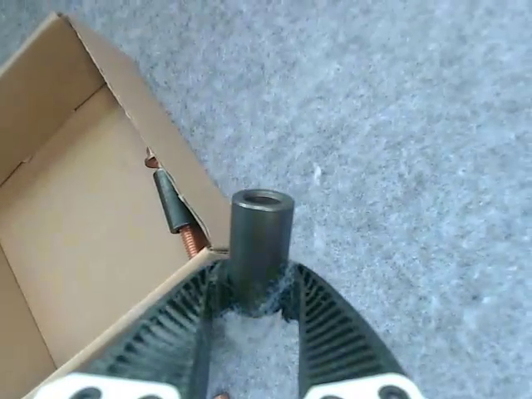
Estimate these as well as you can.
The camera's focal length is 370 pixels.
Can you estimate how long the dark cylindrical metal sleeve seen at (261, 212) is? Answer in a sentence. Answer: Measured along its longest side, the dark cylindrical metal sleeve seen at (261, 212) is about 3.8 centimeters.
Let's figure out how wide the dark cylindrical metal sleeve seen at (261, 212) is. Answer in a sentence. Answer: Edge to edge, the dark cylindrical metal sleeve seen at (261, 212) spans 1.7 centimeters.
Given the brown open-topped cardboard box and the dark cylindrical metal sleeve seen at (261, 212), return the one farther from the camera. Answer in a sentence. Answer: Comparing how far the brown open-topped cardboard box and the dark cylindrical metal sleeve seen at (261, 212) are from the camera, the farther is the brown open-topped cardboard box.
